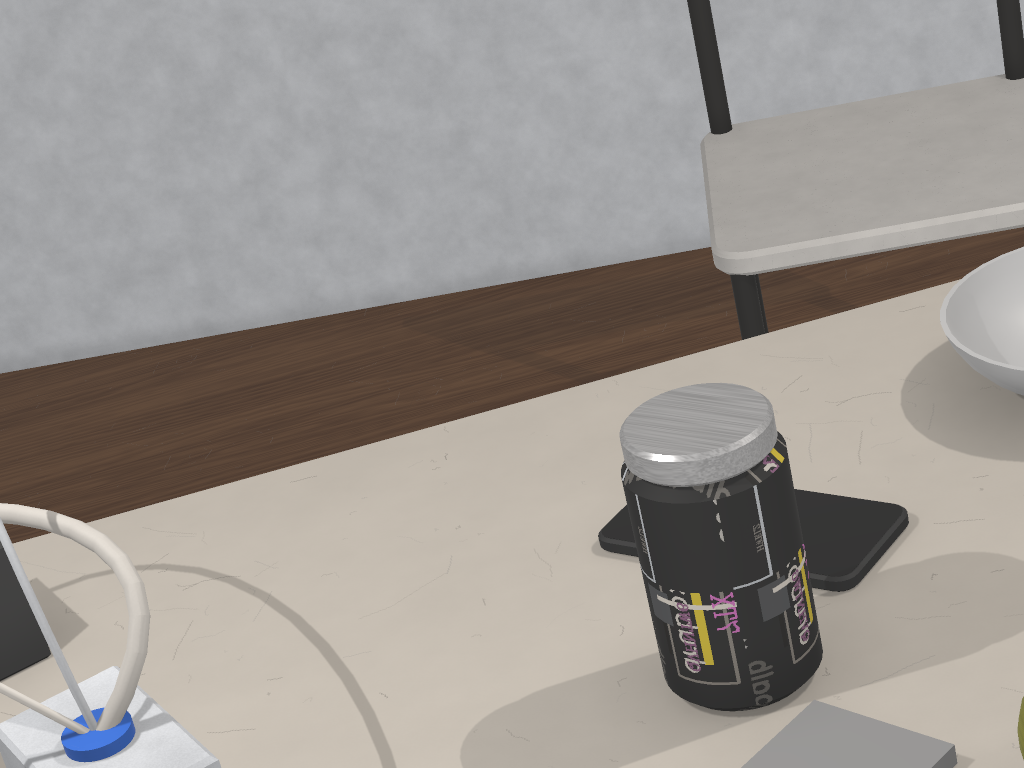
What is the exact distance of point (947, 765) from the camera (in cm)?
91.4

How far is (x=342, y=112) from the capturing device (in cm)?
368.1

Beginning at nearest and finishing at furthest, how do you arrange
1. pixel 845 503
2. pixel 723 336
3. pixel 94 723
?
pixel 94 723 → pixel 845 503 → pixel 723 336

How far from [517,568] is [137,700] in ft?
1.058

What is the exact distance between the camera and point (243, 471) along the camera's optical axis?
339.7 cm

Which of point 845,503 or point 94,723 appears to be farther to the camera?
point 845,503

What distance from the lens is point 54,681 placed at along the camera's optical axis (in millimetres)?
1124

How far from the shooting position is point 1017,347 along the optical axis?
3.956 ft

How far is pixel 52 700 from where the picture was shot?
85.0cm

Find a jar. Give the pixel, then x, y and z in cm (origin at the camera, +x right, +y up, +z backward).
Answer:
(720,546), at (8.6, -6.7, -93.8)

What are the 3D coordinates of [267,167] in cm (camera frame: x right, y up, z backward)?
(-40.0, 35.4, -372.9)

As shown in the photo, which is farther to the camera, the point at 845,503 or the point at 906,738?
the point at 845,503

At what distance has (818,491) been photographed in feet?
3.713

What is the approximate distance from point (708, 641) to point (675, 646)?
0.74 inches

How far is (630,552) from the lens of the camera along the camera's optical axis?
111.2 cm

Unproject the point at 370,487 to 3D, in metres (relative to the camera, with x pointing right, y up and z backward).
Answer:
(-0.077, -0.056, -1.234)

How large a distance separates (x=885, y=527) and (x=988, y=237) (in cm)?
258.3

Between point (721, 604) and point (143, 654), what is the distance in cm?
25.8
